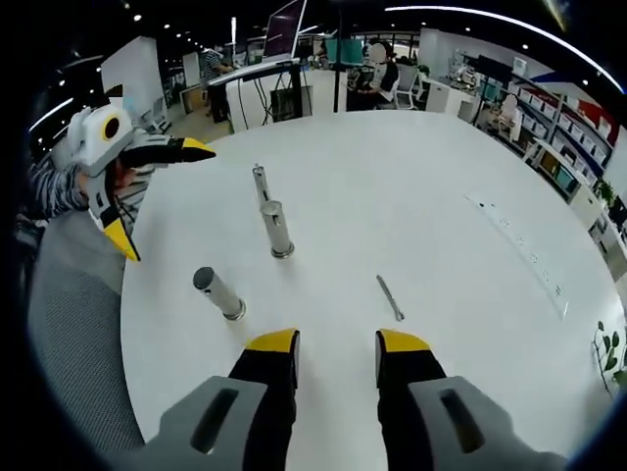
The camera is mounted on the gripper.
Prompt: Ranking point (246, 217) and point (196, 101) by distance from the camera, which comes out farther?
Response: point (196, 101)

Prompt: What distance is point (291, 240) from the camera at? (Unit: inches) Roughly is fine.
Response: 9 in

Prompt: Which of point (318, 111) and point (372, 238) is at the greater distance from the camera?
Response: point (318, 111)

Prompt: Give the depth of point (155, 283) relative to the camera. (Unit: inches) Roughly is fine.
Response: 8 in

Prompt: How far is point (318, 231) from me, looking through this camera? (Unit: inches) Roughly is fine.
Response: 10 in

